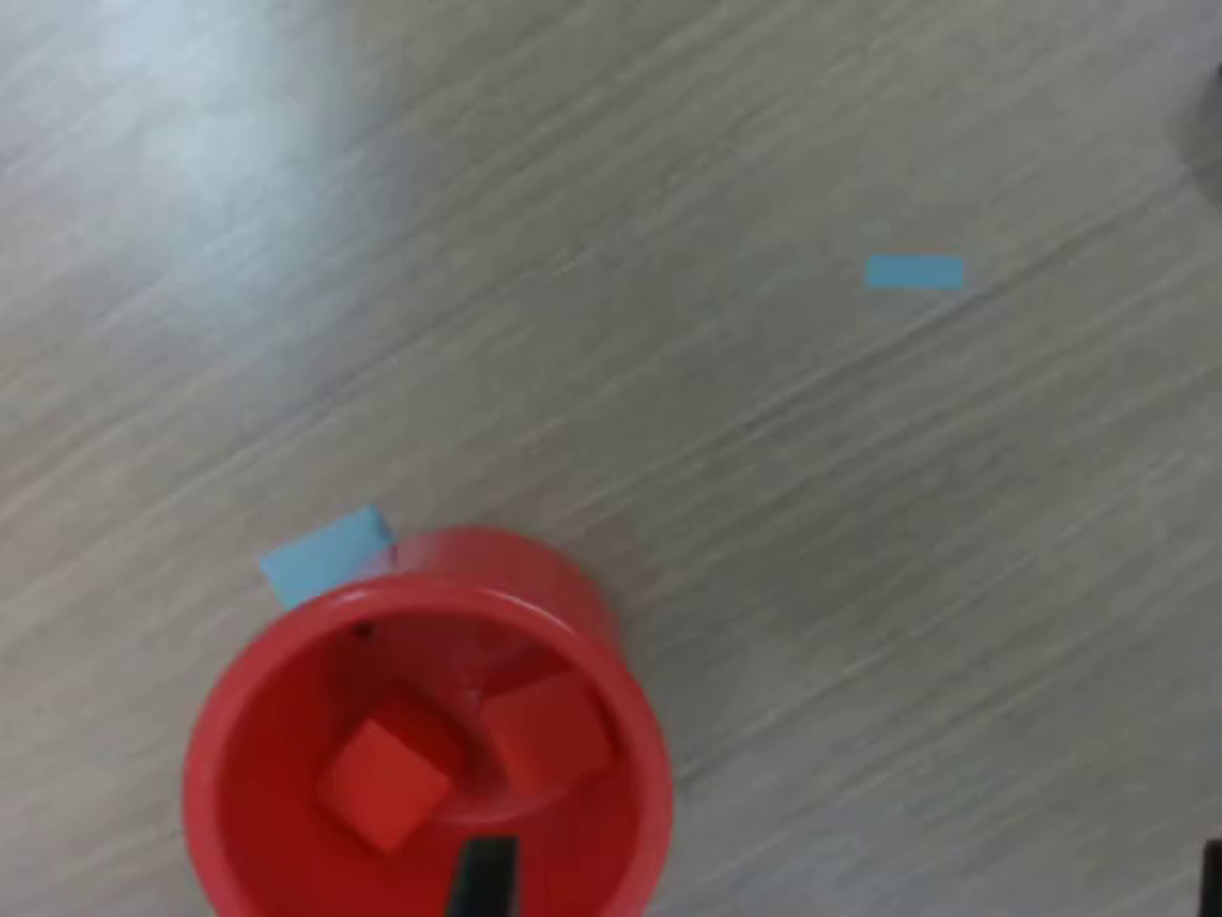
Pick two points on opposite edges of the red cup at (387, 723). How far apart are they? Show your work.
True size ≈ 8.8 cm
Opposite edges: (197, 723), (655, 723)
Size in pixels = 655 - 197 = 458 px
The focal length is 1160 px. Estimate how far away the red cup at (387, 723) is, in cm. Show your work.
Depth = focal length * true size / size in pixels = 1160 * 8.8 / 458 = 22.3 cm
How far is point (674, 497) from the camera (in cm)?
29.3
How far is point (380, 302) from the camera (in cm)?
28.3
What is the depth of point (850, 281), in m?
0.283
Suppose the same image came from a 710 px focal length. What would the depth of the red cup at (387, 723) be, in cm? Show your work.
Depth = focal length * true size / size in pixels = 710 * 8.8 / 458 = 13.6 cm
